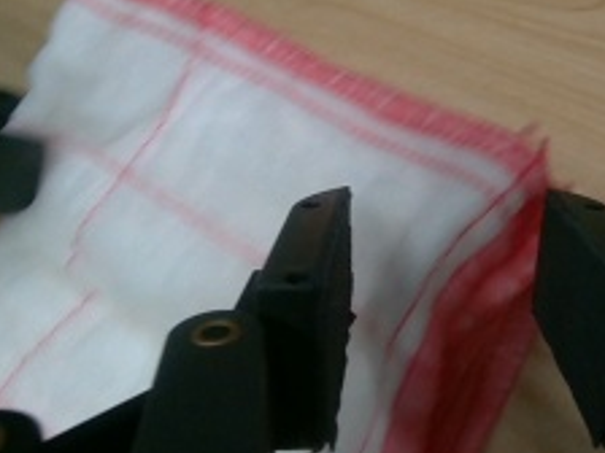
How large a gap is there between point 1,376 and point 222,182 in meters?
0.068

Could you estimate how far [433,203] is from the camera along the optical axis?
5.20 inches

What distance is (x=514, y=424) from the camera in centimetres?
12.3

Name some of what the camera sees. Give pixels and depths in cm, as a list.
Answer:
- cloth [182, 173]: 16.3 cm

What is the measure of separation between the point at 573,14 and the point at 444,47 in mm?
42

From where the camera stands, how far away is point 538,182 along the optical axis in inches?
5.33

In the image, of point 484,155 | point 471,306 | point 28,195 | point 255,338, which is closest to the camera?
point 255,338

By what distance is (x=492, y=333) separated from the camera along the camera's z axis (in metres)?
0.118

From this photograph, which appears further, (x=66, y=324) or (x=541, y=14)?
(x=541, y=14)

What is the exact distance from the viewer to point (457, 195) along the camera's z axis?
0.130m

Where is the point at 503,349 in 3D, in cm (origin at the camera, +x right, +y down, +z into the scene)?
(4.1, 2.5, 11.6)

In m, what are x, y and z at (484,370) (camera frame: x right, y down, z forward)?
(0.038, 0.030, 0.118)

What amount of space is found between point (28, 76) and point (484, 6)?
0.504 feet

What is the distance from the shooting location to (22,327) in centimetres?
15.7

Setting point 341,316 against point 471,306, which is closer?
point 341,316

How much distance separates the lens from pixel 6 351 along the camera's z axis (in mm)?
154

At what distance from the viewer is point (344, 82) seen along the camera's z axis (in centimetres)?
17.5

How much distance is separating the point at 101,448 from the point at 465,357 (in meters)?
0.074
